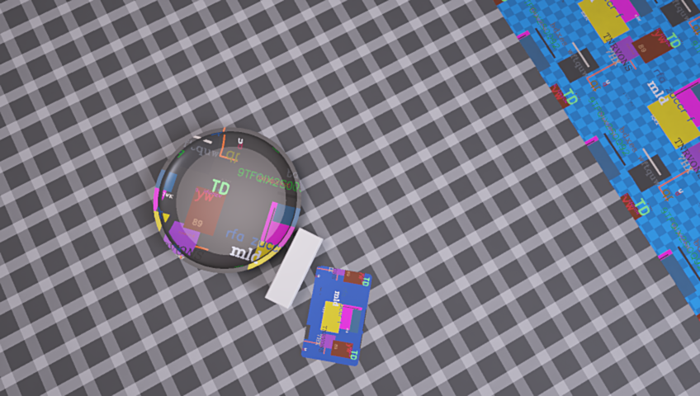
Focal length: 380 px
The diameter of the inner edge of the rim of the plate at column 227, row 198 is 13.2 cm.
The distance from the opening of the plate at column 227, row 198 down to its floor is 1.1 cm.
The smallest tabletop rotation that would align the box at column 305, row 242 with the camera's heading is 21°.
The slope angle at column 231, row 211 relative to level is 0°.
